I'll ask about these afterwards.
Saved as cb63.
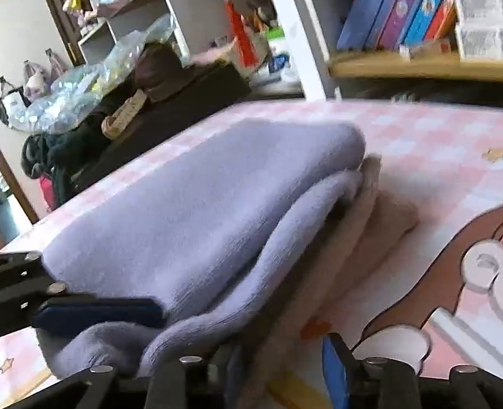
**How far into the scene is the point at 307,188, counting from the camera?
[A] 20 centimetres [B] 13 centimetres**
A

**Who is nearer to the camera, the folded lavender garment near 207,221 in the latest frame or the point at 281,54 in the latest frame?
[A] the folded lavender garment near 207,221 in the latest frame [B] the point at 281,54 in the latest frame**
A

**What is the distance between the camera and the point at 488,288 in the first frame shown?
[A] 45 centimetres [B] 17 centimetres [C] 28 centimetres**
B

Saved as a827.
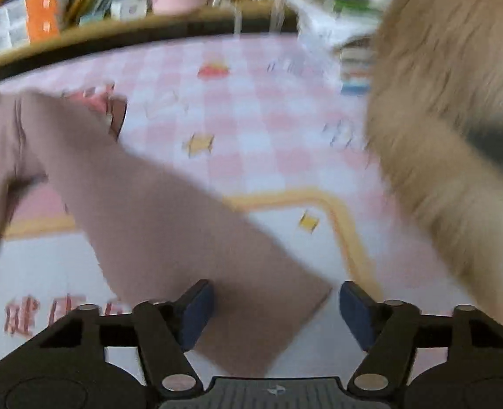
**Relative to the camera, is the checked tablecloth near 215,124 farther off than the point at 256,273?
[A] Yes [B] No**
A

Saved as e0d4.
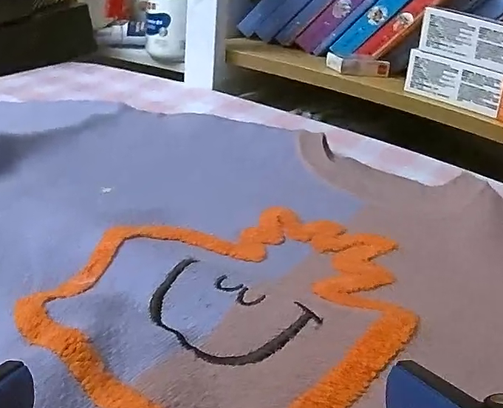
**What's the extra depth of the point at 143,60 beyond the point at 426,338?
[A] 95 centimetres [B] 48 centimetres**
B

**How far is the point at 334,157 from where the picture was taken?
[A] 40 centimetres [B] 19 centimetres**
A

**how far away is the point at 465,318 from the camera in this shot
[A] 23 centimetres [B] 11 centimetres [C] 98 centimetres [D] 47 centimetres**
A

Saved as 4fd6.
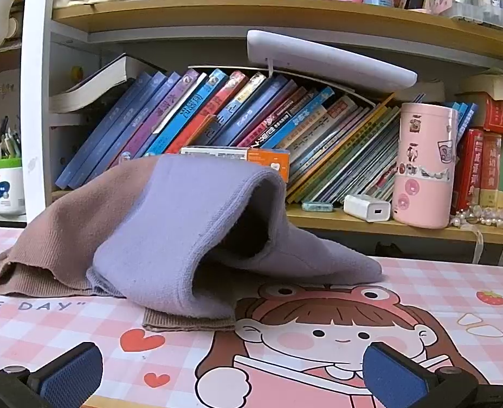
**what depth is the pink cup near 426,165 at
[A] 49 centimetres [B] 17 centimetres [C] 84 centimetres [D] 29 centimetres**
A

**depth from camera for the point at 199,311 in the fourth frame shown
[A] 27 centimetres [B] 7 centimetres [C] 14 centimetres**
A

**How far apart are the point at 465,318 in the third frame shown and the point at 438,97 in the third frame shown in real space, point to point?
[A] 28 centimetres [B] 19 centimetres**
A

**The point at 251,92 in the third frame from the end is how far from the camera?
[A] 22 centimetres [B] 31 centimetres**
B

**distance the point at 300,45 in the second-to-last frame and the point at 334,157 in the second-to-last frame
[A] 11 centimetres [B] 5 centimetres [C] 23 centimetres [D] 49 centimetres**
C

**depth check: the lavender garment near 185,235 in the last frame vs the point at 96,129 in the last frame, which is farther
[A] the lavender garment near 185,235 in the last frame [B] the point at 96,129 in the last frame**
B

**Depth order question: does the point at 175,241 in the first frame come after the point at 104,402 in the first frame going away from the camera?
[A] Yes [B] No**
A

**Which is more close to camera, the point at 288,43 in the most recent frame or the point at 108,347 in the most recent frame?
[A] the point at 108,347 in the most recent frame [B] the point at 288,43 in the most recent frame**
A

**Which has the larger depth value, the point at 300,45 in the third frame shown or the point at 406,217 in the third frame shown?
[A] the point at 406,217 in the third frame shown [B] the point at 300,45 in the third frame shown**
B

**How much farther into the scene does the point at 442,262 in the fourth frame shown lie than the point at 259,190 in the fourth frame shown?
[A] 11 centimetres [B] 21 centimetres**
B

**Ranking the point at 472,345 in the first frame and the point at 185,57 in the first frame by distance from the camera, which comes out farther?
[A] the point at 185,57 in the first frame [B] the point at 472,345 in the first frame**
A

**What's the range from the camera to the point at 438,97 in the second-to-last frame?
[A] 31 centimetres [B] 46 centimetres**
B

